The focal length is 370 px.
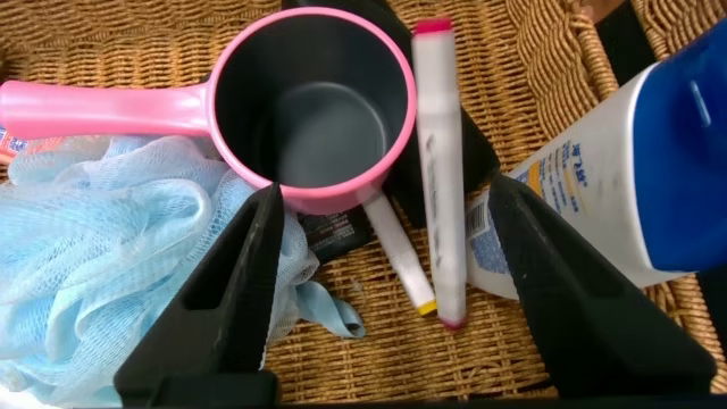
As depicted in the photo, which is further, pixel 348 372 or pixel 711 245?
pixel 348 372

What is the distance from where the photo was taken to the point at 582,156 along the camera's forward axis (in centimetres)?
10.9

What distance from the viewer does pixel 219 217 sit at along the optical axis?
0.475 ft

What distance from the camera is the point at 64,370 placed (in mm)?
126

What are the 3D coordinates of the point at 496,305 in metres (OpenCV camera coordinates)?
(0.084, 0.061, 0.219)

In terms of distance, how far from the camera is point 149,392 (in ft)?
0.199

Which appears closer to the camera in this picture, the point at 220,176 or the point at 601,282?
the point at 601,282

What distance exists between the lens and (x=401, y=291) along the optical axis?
222 mm

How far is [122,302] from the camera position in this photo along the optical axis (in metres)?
0.128

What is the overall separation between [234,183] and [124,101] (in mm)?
52

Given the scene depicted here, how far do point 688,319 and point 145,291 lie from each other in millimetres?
223

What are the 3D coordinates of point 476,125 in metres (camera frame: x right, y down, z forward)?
(0.075, -0.048, 0.228)

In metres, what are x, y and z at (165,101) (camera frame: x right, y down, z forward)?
(-0.078, -0.041, 0.148)

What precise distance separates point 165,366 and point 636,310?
0.292ft

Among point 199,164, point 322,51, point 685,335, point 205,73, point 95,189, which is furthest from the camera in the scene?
point 205,73

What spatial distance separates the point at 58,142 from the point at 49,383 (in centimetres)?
9.4

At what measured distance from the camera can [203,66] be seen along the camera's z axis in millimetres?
271

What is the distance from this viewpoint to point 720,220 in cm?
8.0

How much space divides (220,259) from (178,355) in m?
0.027

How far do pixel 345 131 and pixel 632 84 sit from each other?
0.406 feet

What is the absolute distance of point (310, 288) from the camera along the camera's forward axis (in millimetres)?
202

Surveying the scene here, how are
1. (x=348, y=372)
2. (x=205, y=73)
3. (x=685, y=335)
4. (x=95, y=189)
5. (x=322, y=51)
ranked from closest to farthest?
(x=685, y=335), (x=95, y=189), (x=322, y=51), (x=348, y=372), (x=205, y=73)

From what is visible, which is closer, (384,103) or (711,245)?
(711,245)
